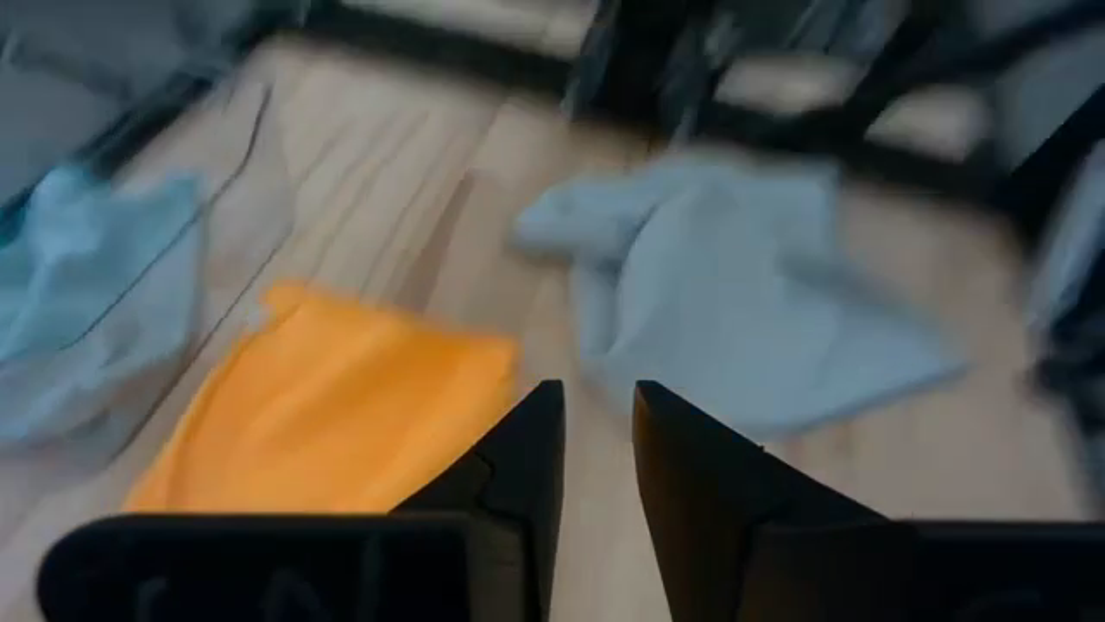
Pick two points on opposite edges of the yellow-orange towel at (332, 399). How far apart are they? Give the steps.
Physical span ≈ 18.1 cm
Edges: (195, 399), (510, 399)
Span in pixels = 510 - 195 = 315 px
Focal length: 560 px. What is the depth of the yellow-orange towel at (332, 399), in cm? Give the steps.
Depth = focal length * physical span / span in pixels = 560 * 18.1 / 315 = 32.2 cm
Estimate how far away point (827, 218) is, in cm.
43.0
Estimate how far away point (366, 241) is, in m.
0.42
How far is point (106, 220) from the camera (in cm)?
35.2
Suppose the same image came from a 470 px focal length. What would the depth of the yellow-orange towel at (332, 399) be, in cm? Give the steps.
Depth = focal length * physical span / span in pixels = 470 * 18.1 / 315 = 27.0 cm
